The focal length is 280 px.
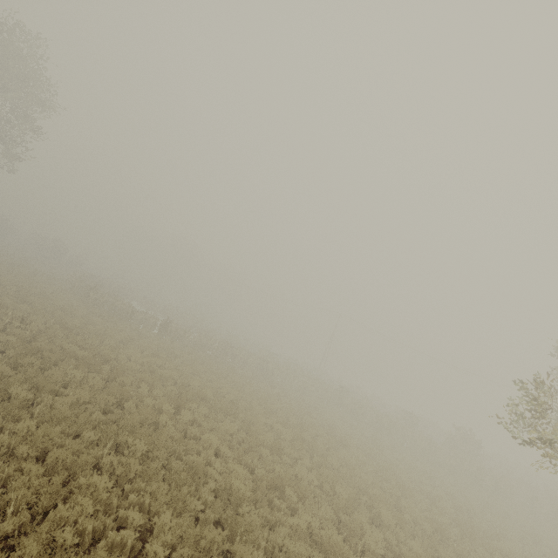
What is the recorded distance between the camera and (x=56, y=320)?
615 inches

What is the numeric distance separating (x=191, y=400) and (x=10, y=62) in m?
25.7

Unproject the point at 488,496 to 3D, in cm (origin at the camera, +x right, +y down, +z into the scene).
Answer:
(1412, 1464, 1878)

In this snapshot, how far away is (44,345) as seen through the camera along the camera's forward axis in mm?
11469

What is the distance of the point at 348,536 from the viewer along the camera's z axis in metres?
8.55

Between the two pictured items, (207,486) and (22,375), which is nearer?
(207,486)

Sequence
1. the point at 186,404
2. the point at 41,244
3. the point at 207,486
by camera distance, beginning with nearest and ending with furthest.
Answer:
the point at 207,486, the point at 186,404, the point at 41,244

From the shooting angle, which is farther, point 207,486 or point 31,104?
point 31,104

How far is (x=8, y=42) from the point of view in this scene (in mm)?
18703

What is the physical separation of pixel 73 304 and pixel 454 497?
28709mm

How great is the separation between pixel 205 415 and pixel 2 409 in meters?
7.21

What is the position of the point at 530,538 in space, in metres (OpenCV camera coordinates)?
(13.39, 13.81, 14.85)

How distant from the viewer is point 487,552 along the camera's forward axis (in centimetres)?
1106

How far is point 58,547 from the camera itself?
15.4 feet

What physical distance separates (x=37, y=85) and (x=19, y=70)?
1.21 m

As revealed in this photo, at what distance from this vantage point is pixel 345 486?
11.2m

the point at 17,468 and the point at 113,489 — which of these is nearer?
the point at 17,468

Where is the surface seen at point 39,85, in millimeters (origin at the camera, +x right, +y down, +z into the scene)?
(-18175, -14666, 21188)

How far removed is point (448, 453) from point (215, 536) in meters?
29.4

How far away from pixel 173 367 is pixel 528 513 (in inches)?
1025

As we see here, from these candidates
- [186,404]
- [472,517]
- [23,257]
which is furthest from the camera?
[23,257]

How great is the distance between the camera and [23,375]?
901 centimetres

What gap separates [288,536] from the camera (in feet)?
24.5
